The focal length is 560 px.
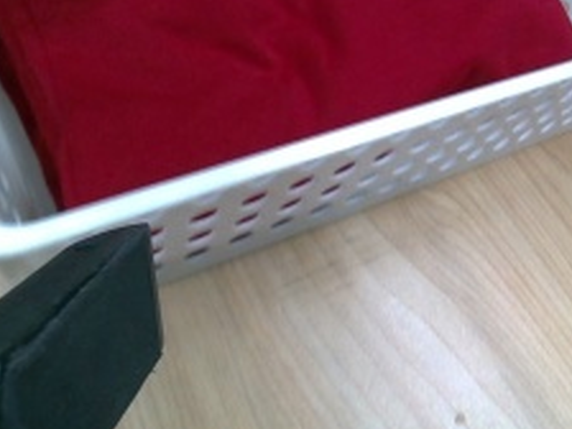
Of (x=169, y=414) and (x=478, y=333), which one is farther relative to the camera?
(x=478, y=333)

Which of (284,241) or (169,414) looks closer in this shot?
(169,414)

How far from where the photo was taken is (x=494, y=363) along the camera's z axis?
21.0 centimetres

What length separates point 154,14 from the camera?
195 mm

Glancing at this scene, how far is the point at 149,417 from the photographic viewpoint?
0.598 feet

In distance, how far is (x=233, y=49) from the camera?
197 millimetres

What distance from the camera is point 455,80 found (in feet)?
0.686

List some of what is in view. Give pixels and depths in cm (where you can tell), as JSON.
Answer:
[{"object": "basket wall", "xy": [361, 167]}, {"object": "cloth", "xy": [246, 11], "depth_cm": 20.2}]

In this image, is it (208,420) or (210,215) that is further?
(208,420)

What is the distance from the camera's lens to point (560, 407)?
0.207 meters

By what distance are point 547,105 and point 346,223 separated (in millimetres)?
89

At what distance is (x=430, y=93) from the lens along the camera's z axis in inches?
8.05

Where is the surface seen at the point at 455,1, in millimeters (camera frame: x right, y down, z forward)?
(70, -88, 218)

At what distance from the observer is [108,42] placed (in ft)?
0.622

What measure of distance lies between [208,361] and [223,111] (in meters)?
0.084

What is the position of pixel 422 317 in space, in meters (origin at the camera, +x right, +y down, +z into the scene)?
(0.054, 0.041, 0.212)

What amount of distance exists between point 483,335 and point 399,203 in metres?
0.064

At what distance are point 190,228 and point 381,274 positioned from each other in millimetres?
94
